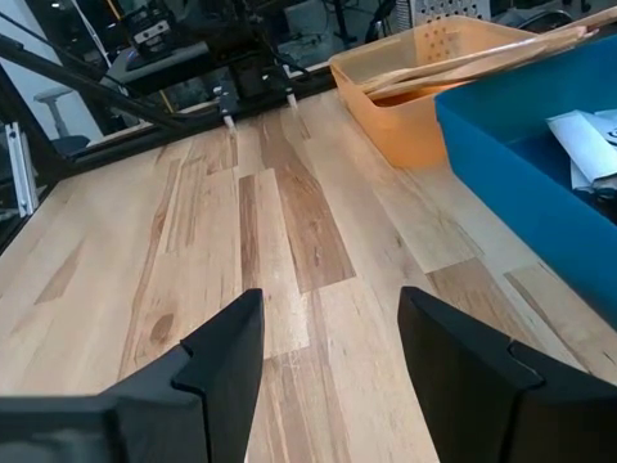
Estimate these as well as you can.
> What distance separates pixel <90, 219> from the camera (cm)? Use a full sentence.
The range from the camera to pixel <90, 219> is 52.9 centimetres.
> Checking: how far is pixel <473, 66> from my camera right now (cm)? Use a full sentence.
Seen from the camera, pixel <473, 66> lies at a depth of 38.0 centimetres.
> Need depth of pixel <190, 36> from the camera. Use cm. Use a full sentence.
Pixel <190, 36> is at a depth of 44.8 centimetres.
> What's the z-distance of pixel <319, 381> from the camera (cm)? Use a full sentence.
The camera is separated from pixel <319, 381> by 24.7 centimetres.
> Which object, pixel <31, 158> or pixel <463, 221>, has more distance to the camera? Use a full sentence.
Between pixel <31, 158> and pixel <463, 221>, the one lying at greater depth is pixel <31, 158>.
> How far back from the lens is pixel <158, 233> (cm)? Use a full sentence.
The estimated depth of pixel <158, 233> from the camera is 45.0 centimetres.
